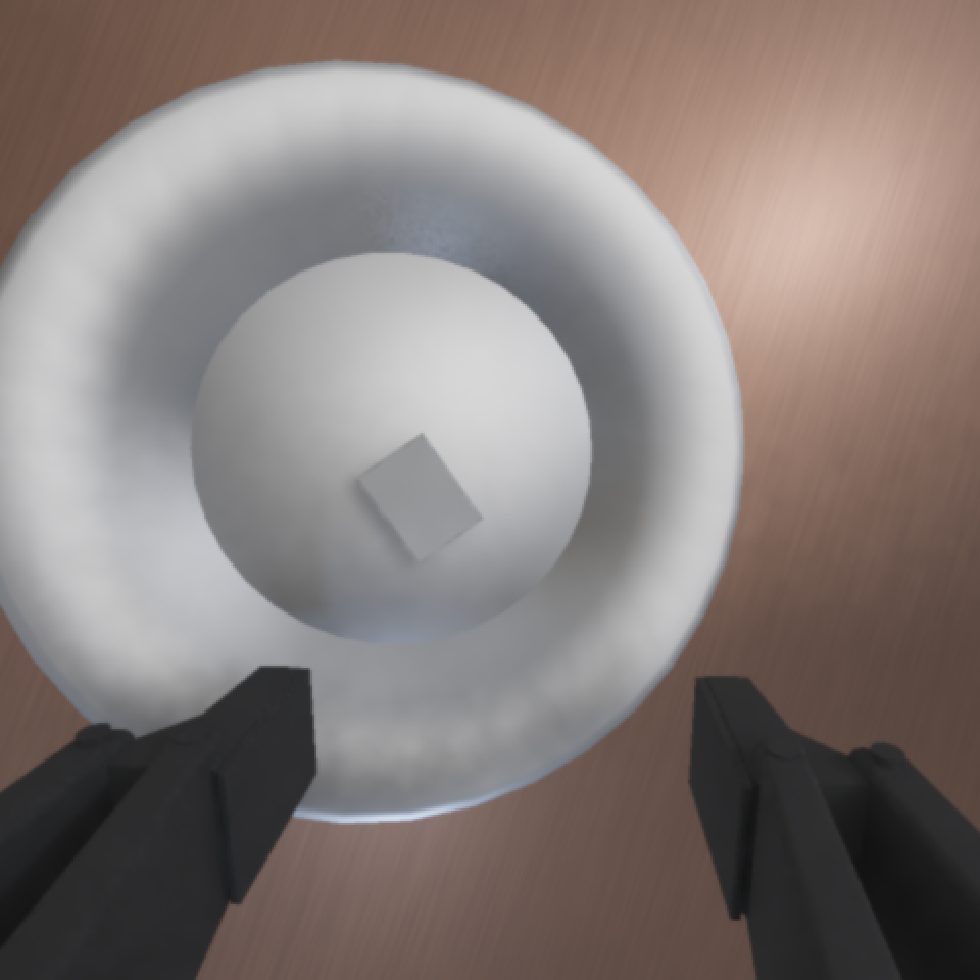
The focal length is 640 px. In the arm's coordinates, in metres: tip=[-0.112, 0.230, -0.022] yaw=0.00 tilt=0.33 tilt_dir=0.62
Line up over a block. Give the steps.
Block: at (419, 499)
Going straight down, the gripper lands at: (466, 649)
Offset right in the image ≈ -0.014 m
Offset up in the image ≈ 0.042 m
Image right, in the arm's axes = (cos(yaw), sin(yaw)) = (cos(0.00), sin(0.00)) = (1.000, 0.000)
Image up, in the arm's axes = (-sin(yaw), cos(yaw)) = (0.000, 1.000)
Move = offset right × image right + offset up × image up = -0.014 × (1.000, 0.000) + 0.042 × (0.000, 1.000) = (-0.014, 0.042) m
Target = tip + move = (-0.112, 0.230) + (-0.014, 0.042) = (-0.126, 0.272) m
Length of the move = √((-0.014)² + 0.042²) = 0.044 m
Lined up before the move (within 0.02 m)? 0.044 ≥ 0.02, so no
